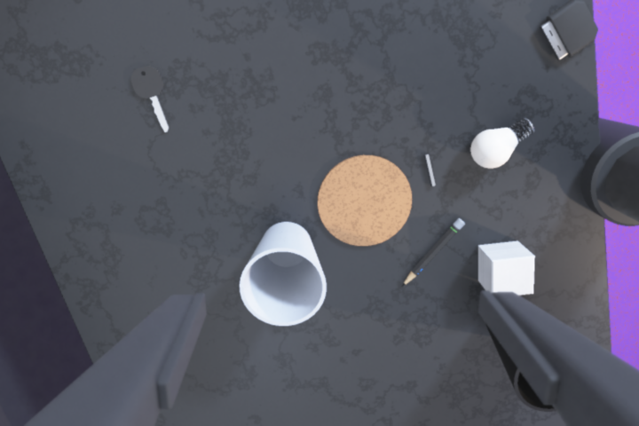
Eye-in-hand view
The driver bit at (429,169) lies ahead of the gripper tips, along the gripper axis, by 33.6 cm.
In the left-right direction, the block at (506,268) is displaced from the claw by 17.9 cm right.
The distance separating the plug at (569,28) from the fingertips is 40.1 cm.
